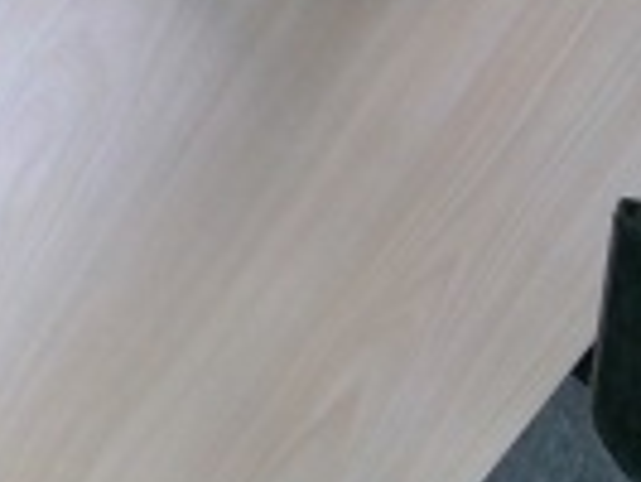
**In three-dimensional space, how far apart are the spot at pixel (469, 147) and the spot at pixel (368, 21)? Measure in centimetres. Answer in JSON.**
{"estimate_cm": 6.8}

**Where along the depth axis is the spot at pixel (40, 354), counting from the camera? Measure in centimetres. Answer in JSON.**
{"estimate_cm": 45.7}

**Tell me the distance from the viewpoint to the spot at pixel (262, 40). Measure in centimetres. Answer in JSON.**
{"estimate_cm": 43.3}

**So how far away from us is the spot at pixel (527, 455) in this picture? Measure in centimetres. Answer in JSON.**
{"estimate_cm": 120.1}

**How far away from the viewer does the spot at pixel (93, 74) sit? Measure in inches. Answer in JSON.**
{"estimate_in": 16.9}

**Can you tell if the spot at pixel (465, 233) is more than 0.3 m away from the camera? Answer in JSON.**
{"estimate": true}

